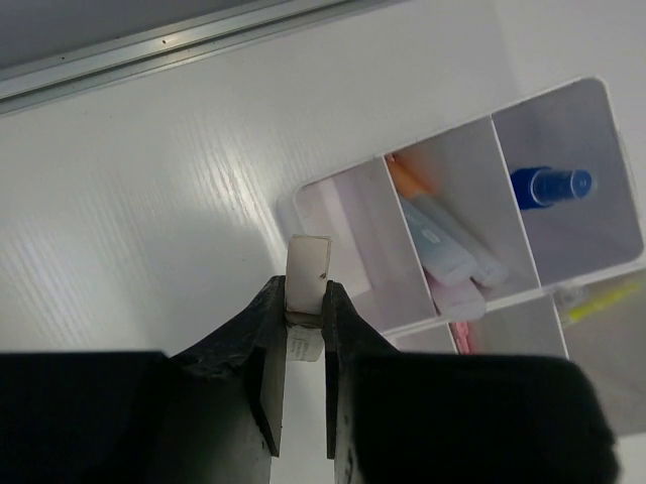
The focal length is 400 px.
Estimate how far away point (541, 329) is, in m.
0.22
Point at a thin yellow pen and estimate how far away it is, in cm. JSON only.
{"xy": [601, 303], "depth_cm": 21.9}
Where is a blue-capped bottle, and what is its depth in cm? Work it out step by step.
Pixel: (550, 187)
Edge pixels: (550, 167), (554, 204)
Apparent size = sqrt((554 - 550)**2 + (204 - 167)**2) = 37 px
Physical size ~ 1.9 cm
Depth = focal length * physical size / apparent size = 400 * 1.9 / 37 = 20.5 cm
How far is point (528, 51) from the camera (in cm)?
32.8
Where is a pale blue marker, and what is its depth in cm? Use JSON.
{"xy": [436, 239], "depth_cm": 21.2}
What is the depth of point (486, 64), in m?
0.32
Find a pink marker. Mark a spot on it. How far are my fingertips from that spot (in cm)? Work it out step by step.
Where the fingertips would meet: at (306, 290), depth ~ 14.9 cm
Pink marker: at (456, 299), depth ~ 20.1 cm
Forward = object depth - fingertip depth = 20.1 - 14.9 = 5.2 cm
Right of the fingertips ~ 7.4 cm
Down from the fingertips ~ 1.1 cm
Total distance = sqrt(forward**2 + right**2 + down**2) = sqrt(5.2**2 + 7.4**2 + 1.1**2) = 9.1 cm
